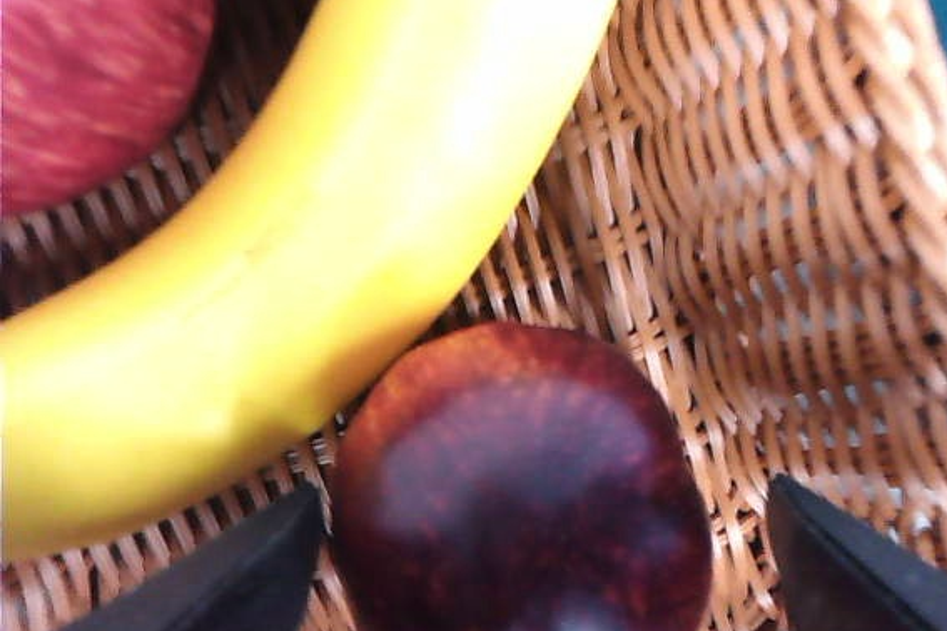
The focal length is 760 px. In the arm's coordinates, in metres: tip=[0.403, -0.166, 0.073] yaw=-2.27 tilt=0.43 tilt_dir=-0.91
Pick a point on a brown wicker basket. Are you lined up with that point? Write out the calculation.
Brown wicker basket: pixel (755, 209)
Going straight down, the gripper lands at: (553, 500)
Error right in the image ≈ 0.038 m
Error up in the image ≈ 0.051 m
Image right, in the arm's axes = (cos(yaw), sin(yaw)) = (cos(-2.27), sin(-2.27)) = (-0.644, -0.765)
Image up, in the arm's axes = (-sin(yaw), cos(yaw)) = (0.765, -0.644)
Move = error right × image right + error up × image up = 0.038 × (-0.644, -0.765) + 0.051 × (0.765, -0.644) = (0.015, -0.062) m
Goal = tip + move = (0.403, -0.166) + (0.015, -0.062) = (0.418, -0.228) m
Distance to move = √(0.015² + (-0.062)²) = 0.064 m
Lined up (within 0.02 m)? 0.064 ≥ 0.02, so no
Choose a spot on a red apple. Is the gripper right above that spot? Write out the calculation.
Red apple: pixel (521, 526)
Going straight down, the gripper lands at: (553, 500)
Error right in the image ≈ -0.006 m
Error up in the image ≈ 0.001 m
Image right, in the arm's axes = (cos(yaw), sin(yaw)) = (cos(-2.27), sin(-2.27)) = (-0.644, -0.765)
Image up, in the arm's axes = (-sin(yaw), cos(yaw)) = (0.765, -0.644)
Move = error right × image right + error up × image up = -0.006 × (-0.644, -0.765) + 0.001 × (0.765, -0.644) = (0.005, 0.004) m
Goal = tip + move = (0.403, -0.166) + (0.005, 0.004) = (0.408, -0.162) m
Distance to move = √(0.005² + 0.004²) = 0.006 m
Lined up (within 0.02 m)? 0.006 < 0.02, so yes
